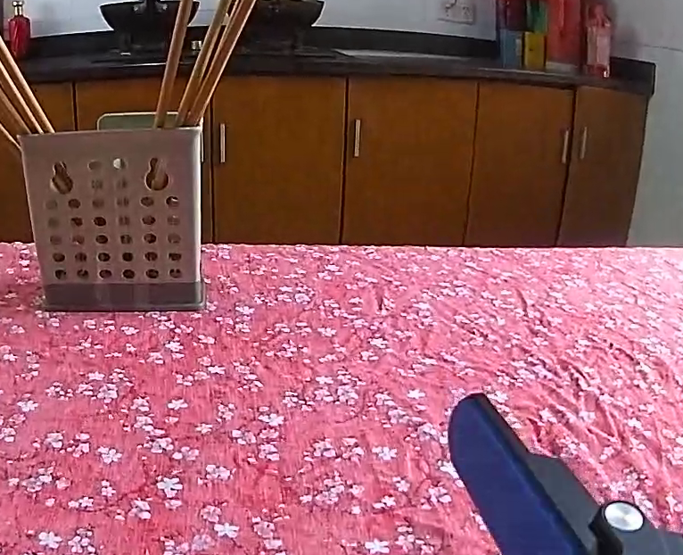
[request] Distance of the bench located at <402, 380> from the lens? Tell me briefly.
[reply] Around 36.0 centimeters.
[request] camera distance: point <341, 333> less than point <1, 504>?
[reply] No
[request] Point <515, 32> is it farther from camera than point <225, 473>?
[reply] Yes
